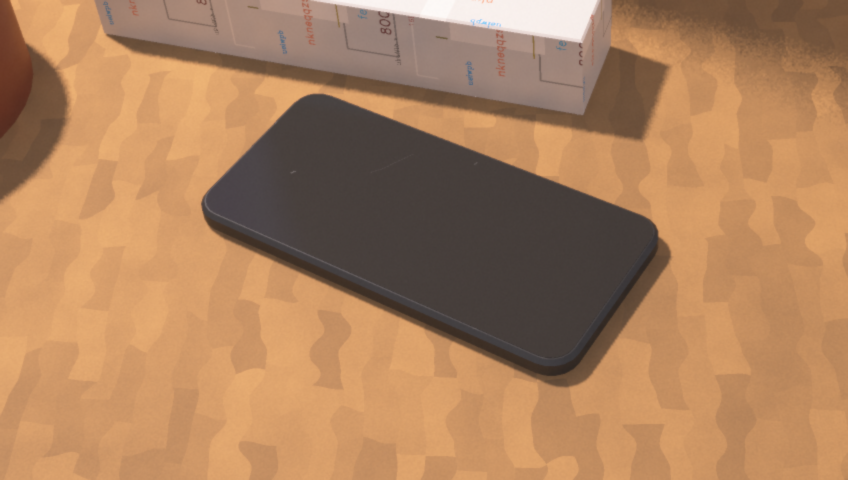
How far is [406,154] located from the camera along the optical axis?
0.54m

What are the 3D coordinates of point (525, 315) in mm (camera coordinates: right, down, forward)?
(33, 24, 486)

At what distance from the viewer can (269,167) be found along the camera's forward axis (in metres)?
0.54

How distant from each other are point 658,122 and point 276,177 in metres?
0.14

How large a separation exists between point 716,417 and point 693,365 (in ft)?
0.07

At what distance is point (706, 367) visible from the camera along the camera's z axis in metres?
0.48

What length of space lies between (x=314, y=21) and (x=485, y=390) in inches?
6.69

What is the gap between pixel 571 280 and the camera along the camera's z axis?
0.49m

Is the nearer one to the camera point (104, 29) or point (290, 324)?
point (290, 324)

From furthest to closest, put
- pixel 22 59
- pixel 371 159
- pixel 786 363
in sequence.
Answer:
pixel 22 59 → pixel 371 159 → pixel 786 363

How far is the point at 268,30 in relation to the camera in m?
0.58

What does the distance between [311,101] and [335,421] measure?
5.59 inches

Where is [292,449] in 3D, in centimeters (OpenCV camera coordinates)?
(-4.1, 6.5, 46.8)

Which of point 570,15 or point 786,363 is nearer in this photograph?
point 786,363

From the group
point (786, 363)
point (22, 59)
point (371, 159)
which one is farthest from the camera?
point (22, 59)

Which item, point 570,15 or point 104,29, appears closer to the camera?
point 570,15

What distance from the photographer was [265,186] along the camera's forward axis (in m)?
0.54

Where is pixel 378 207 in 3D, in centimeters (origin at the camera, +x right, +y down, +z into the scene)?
(-1.6, -1.1, 52.4)

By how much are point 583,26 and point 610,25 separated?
0.04 meters

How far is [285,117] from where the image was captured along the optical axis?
56.0 centimetres

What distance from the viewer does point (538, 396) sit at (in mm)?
474

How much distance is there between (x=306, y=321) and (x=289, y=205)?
0.05 metres

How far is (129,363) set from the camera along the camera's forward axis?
1.630 feet
